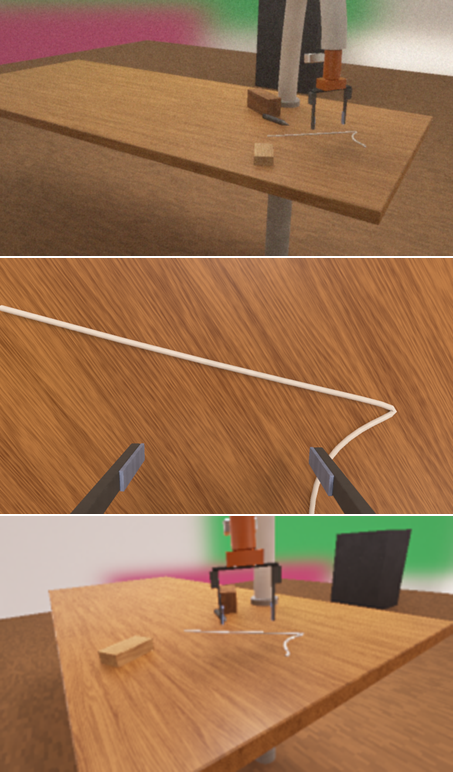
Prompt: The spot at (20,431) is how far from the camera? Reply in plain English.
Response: It's about 0.203 meters away.

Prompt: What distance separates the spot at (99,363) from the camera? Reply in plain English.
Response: Around 0.195 meters.

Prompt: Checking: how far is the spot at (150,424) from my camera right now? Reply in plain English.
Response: 0.204 meters.

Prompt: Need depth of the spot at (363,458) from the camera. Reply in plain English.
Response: Looks like 0.211 meters.

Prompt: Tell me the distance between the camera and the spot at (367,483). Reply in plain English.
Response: The camera is 0.215 meters from the spot at (367,483).

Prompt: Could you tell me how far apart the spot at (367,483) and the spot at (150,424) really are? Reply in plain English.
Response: About 0.159 meters apart.

